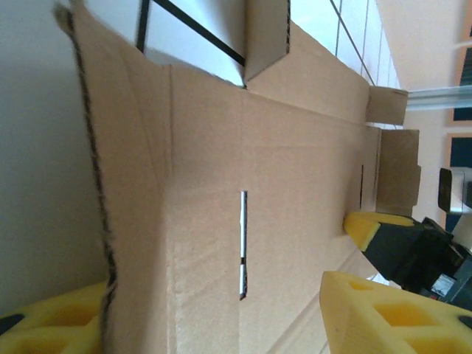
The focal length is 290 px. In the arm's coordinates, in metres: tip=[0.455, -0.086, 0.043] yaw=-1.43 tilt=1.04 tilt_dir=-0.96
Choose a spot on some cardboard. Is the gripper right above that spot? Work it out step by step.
Cardboard: at (182, 139)
Going straight down, the gripper lands at: (169, 265)
Gap right in the picture: about 0.006 m
Gap up in the picture: about 0.048 m
Picture right, in the arm's axes = (cos(yaw), sin(yaw)) = (cos(-1.43), sin(-1.43)) = (0.140, -0.990)
Picture up, in the arm's axes = (-sin(yaw), cos(yaw)) = (0.990, 0.140)
Move = gap right * picture right + gap up * picture up = 0.006 * (0.140, -0.990) + 0.048 * (0.990, 0.140) = (0.048, 0.001) m
New position = tip + move = (0.455, -0.086) + (0.048, 0.001) = (0.503, -0.085) m
Length of the move = sqrt(0.048^2 + 0.001^2) = 0.048 m
Lined up (within 0.02 m)? 0.048 >= 0.02, so no
